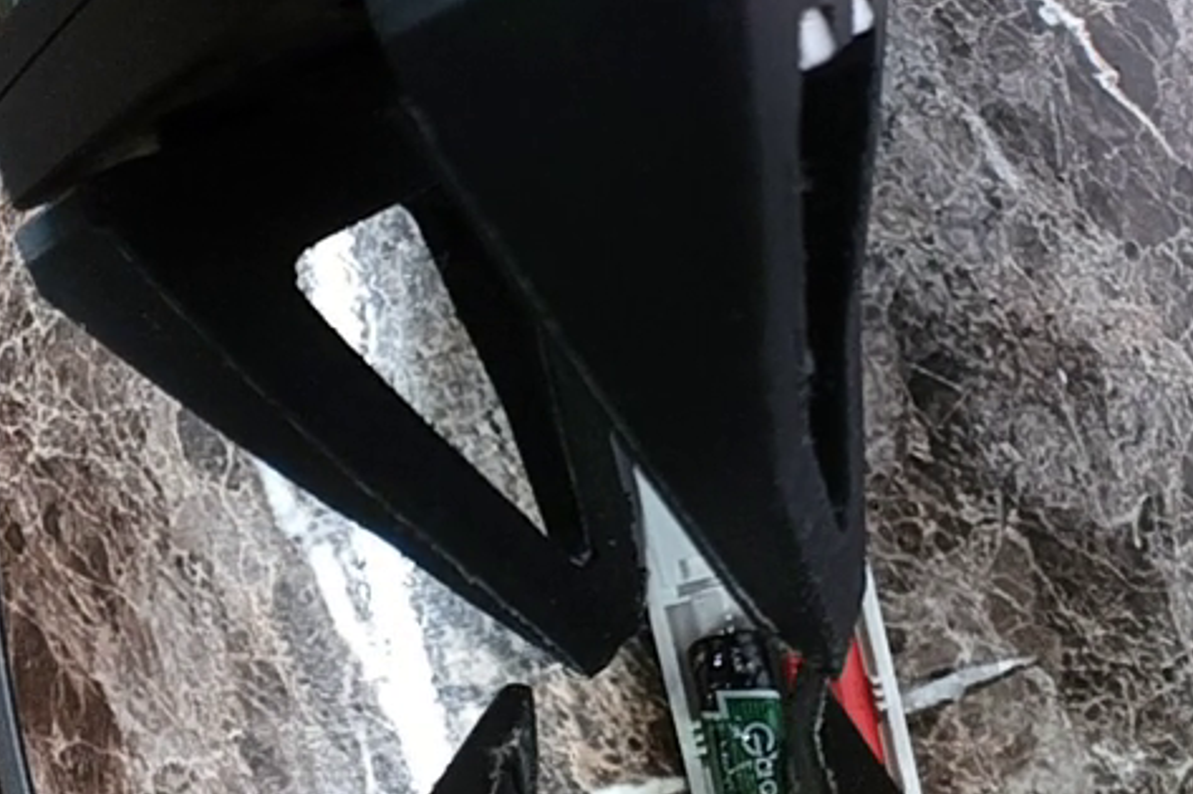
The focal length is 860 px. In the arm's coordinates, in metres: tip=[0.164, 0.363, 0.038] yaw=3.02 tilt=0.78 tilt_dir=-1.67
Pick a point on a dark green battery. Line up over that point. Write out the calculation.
Dark green battery: at (735, 669)
Where the gripper would land: (662, 710)
Error right in the image ≈ 0.009 m
Error up in the image ≈ 0.006 m
Image right, in the arm's axes = (cos(yaw), sin(yaw)) = (cos(3.02), sin(3.02)) = (-0.993, 0.121)
Image up, in the arm's axes = (-sin(yaw), cos(yaw)) = (-0.121, -0.993)
Move = error right × image right + error up × image up = 0.009 × (-0.993, 0.121) + 0.006 × (-0.121, -0.993) = (-0.010, -0.005) m
Target = tip + move = (0.164, 0.363) + (-0.010, -0.005) = (0.154, 0.358) m
Distance to move = √((-0.010)² + (-0.005)²) = 0.011 m
Already lined up (within 0.02 m)? 0.011 < 0.02, so yes
